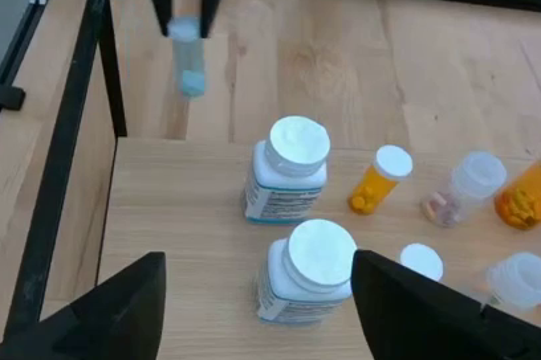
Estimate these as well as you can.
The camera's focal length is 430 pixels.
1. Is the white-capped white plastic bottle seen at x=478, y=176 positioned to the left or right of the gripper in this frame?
That's right.
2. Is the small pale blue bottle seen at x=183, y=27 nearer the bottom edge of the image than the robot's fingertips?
No.
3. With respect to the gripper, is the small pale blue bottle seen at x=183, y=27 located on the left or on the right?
I'm going with left.
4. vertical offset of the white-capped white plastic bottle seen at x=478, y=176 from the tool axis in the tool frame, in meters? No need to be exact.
It's 0.04 m down.
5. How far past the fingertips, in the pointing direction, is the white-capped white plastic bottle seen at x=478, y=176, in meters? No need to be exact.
I'd say 0.19 m.
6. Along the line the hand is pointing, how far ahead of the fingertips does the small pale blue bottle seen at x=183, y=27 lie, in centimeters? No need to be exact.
Roughly 24 cm.
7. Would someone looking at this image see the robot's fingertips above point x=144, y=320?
Yes.
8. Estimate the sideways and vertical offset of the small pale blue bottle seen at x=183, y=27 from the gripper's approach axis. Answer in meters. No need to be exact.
You'd move 0.04 m left and 0.06 m up.
